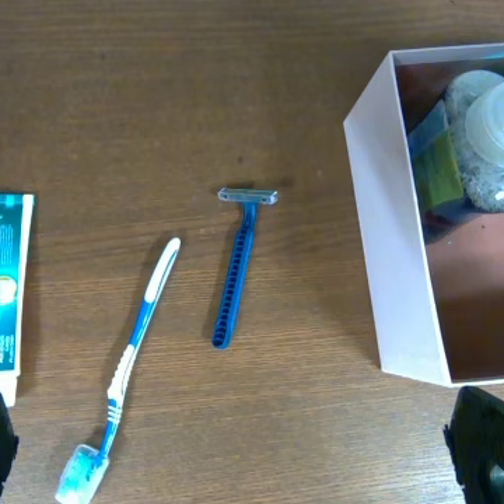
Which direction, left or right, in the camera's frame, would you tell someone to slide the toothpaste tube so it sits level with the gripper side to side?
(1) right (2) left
1
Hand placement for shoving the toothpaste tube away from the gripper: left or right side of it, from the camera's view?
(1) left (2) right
2
